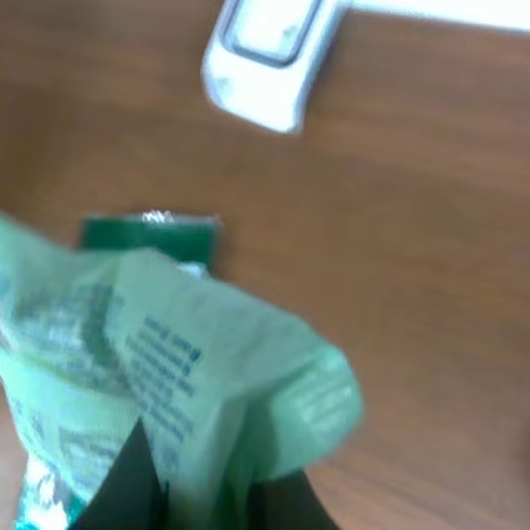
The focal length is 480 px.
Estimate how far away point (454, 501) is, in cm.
34.4
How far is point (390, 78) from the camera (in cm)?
43.6
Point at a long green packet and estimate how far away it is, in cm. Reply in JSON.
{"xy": [131, 340], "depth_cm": 8.6}
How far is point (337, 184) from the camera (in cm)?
42.4
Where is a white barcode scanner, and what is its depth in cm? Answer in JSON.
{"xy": [271, 37], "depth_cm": 39.5}
